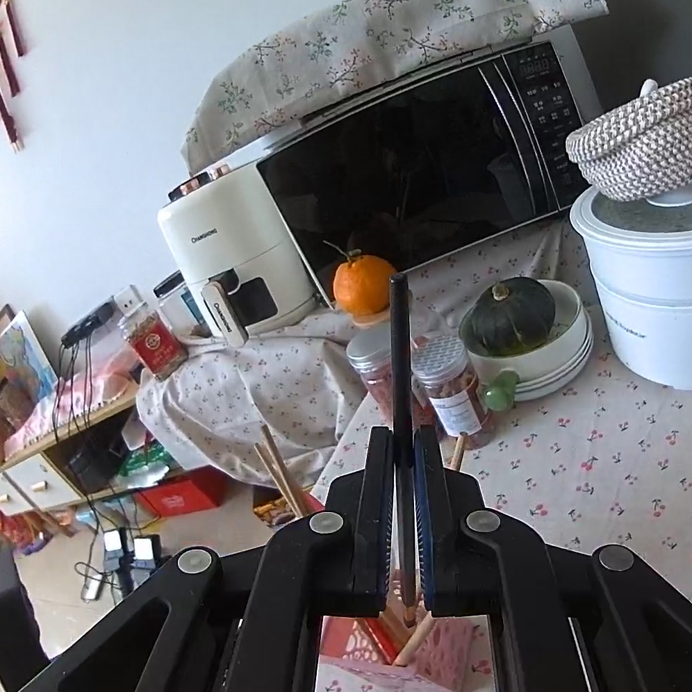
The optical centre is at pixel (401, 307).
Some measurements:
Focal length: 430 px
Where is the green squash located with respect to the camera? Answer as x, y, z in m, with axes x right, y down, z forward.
(0.112, -0.012, 0.458)
